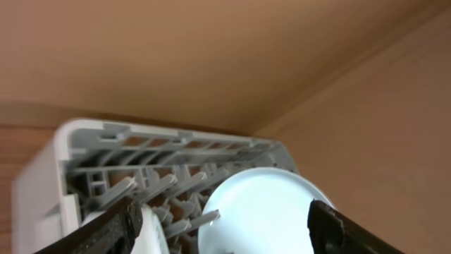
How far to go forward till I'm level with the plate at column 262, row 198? 0.172 meters
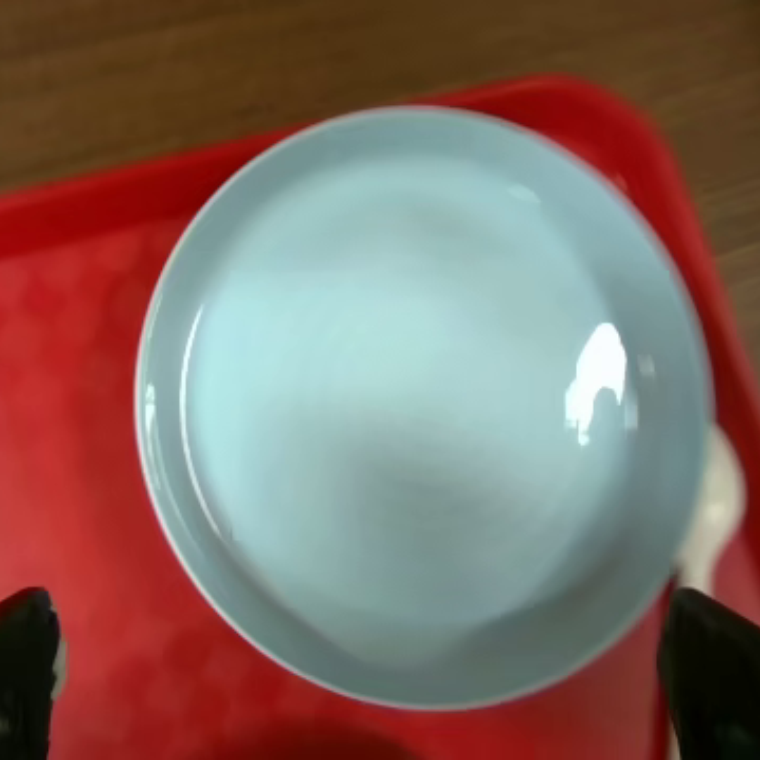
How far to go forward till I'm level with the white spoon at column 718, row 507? 0.126 meters
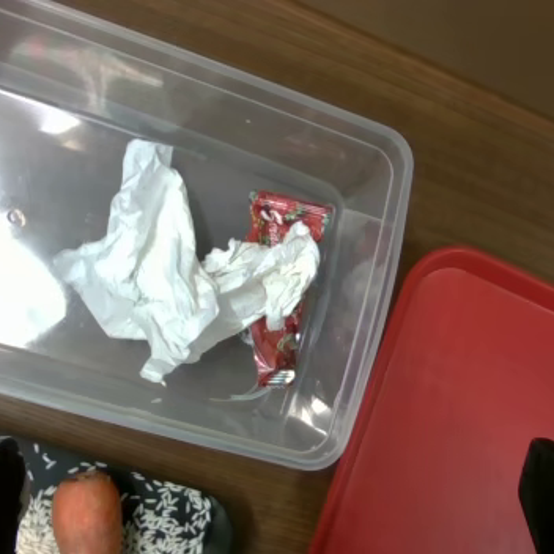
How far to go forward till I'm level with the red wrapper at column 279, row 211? 0.261 meters
